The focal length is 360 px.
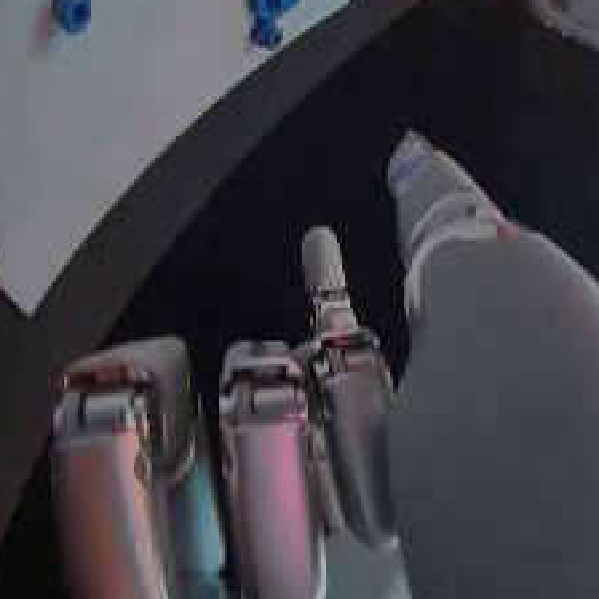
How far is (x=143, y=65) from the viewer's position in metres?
0.200

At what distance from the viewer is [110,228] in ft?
0.913

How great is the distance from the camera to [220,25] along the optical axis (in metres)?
0.236

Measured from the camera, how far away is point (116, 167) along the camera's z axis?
0.233 metres

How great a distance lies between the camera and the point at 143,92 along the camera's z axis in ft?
0.704

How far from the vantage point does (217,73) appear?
0.896ft
